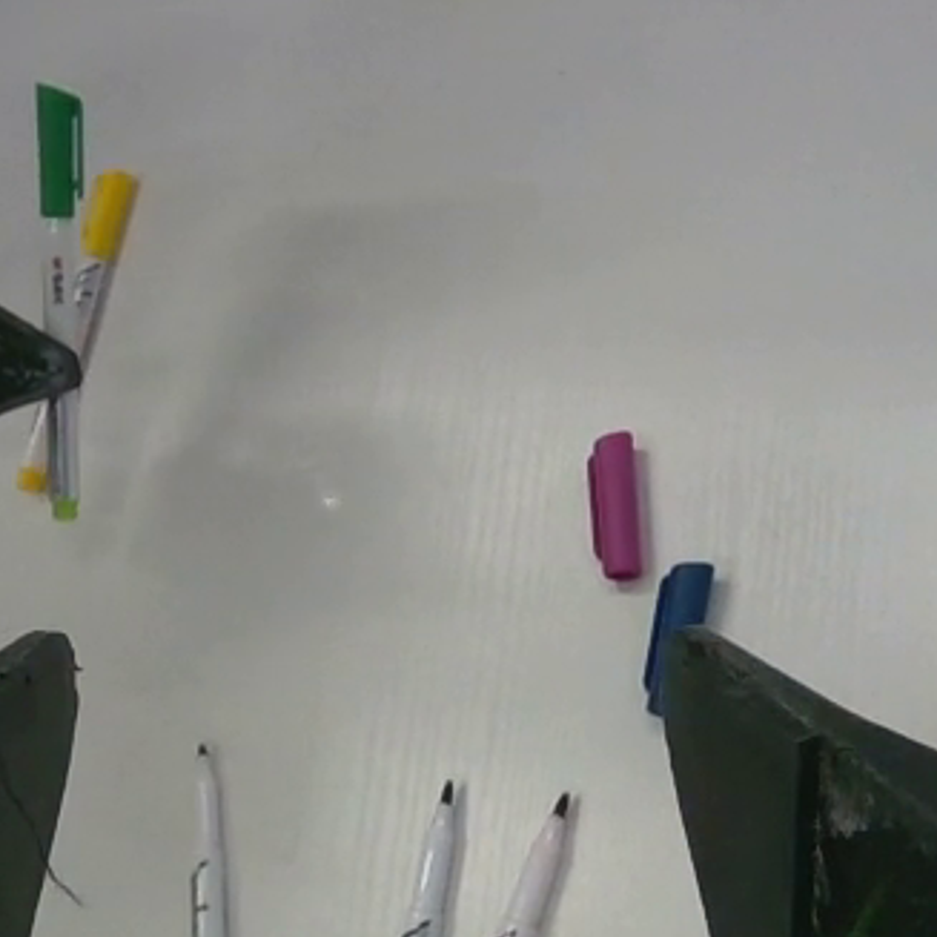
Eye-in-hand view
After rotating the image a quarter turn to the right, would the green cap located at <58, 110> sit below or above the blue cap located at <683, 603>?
above
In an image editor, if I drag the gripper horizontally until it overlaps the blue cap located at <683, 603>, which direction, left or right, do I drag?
right
